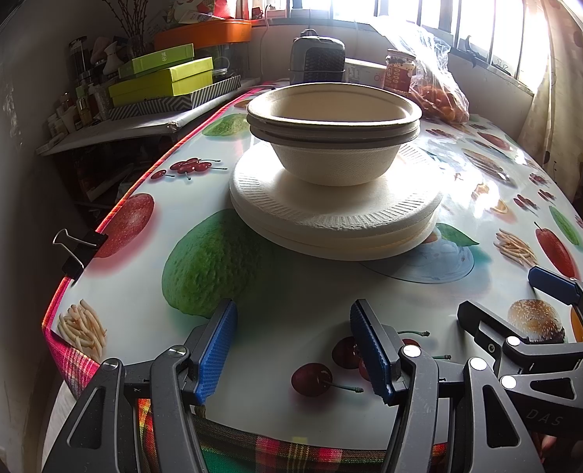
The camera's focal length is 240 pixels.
<question>Can you tell how much farther the camera is from point (211, 190) than from point (235, 426)? Round it.</question>
<answer>0.12 meters</answer>
<question>What's the 3D distance point (235, 426) to point (211, 190)? Round it.</question>
<answer>0.18 meters</answer>
<question>Give me the depth of point (359, 359). Round it.</question>
<answer>0.11 meters</answer>
<question>Which of point (465, 184) and point (450, 131) is the camera farther from?</question>
<answer>Point (450, 131)</answer>
<question>Compute the depth of point (378, 144) in camera coordinates. Round it.</question>
<answer>0.12 meters</answer>
<question>How far does the camera sit from point (303, 57)? Round it.</question>
<answer>0.35 meters</answer>
